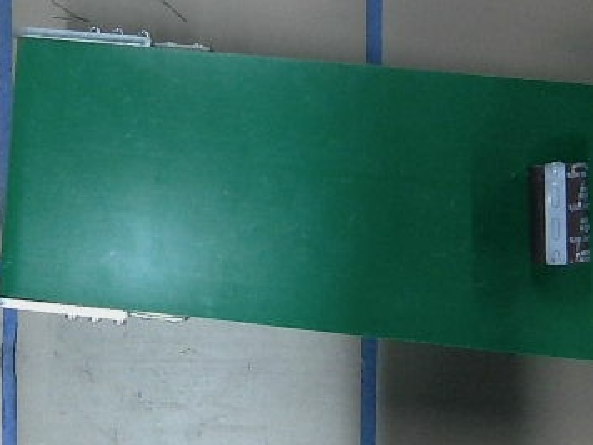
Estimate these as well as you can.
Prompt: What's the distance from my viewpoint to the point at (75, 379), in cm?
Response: About 51.1 cm.

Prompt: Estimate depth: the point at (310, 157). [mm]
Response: About 436 mm.

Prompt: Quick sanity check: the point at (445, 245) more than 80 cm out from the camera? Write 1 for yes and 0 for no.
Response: 0

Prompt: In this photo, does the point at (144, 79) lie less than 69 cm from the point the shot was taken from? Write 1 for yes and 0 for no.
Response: 1

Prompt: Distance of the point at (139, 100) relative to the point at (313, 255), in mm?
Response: About 133 mm.

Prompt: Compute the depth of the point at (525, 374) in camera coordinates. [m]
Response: About 0.501 m.

